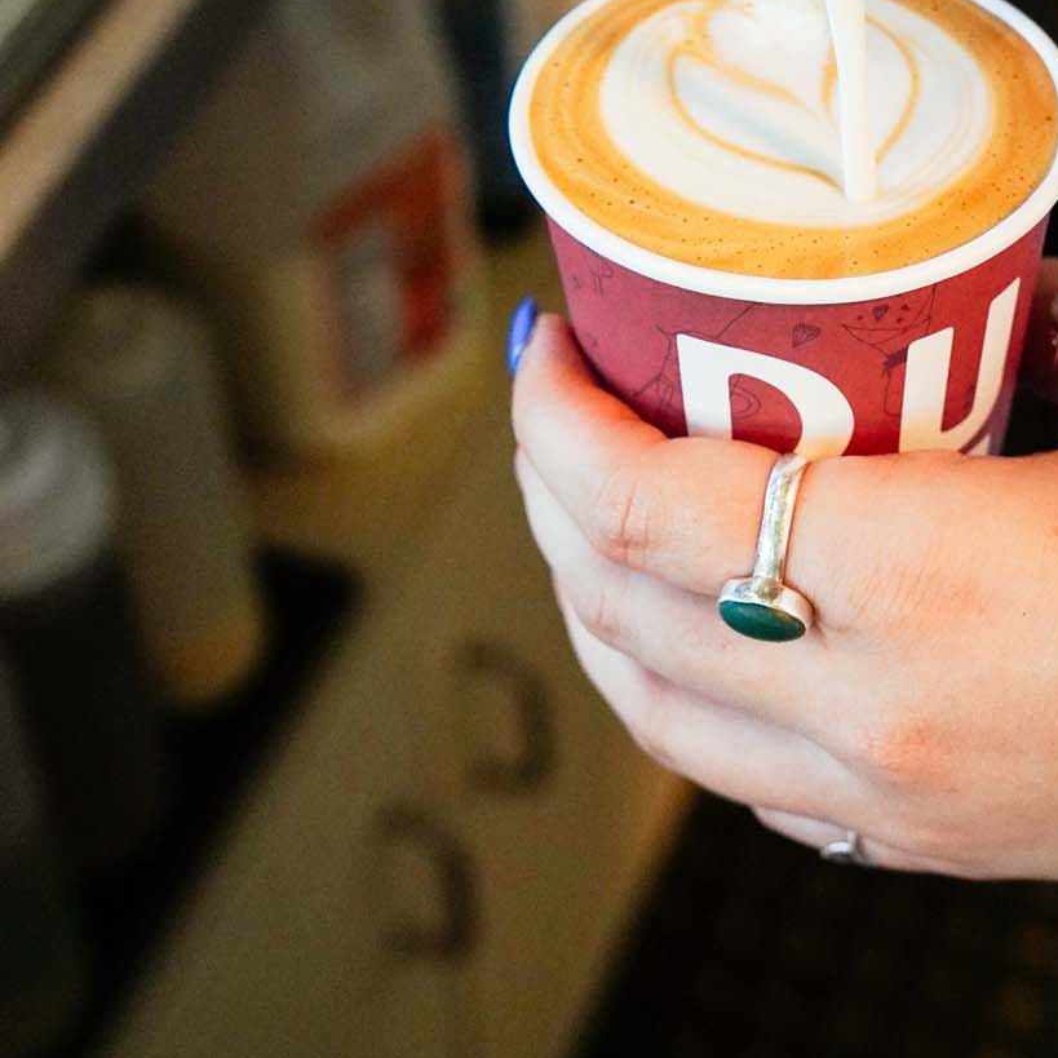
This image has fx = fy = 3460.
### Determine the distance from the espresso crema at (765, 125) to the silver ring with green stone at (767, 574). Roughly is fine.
3 inches

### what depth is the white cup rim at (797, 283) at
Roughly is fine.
21 inches

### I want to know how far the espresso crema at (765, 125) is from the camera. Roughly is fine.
23 inches

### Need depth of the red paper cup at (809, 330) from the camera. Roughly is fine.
21 inches

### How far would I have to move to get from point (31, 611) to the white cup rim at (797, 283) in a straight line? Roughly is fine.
11 inches

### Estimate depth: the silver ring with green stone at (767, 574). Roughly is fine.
21 inches

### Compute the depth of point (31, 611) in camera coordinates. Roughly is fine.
29 inches

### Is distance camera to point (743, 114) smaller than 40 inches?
Yes

